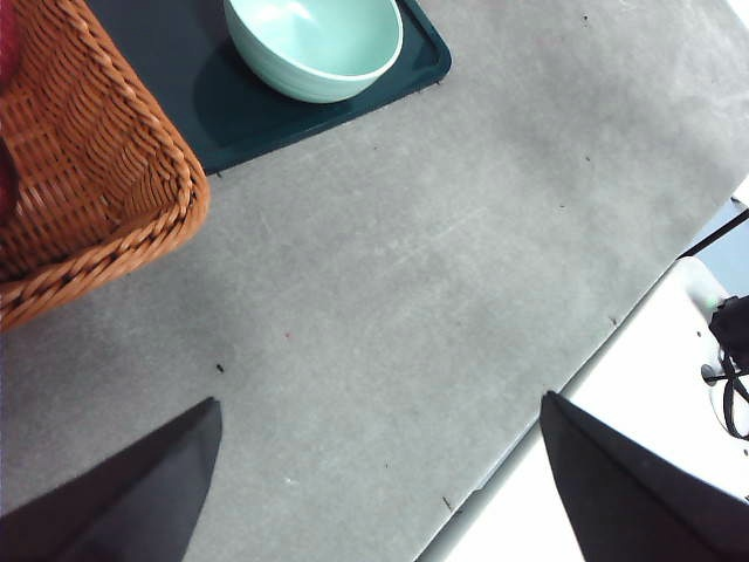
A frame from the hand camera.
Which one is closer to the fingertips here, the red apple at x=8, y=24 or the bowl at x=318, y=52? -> The red apple
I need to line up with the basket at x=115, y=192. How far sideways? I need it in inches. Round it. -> Left: 6 inches
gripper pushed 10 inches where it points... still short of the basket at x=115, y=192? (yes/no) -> No
